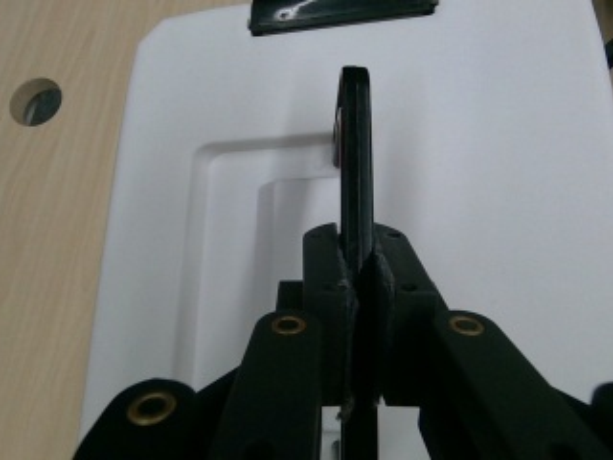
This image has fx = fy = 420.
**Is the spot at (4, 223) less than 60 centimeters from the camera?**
Yep.

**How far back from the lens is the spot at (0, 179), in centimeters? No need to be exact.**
37 centimeters.

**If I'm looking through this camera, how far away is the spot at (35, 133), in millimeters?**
It's 383 millimeters away.

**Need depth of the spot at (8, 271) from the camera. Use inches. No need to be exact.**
That's 14 inches.

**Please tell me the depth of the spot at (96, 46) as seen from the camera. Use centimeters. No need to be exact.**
It's about 40 centimeters away.

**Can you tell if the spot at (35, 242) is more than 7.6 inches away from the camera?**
Yep.

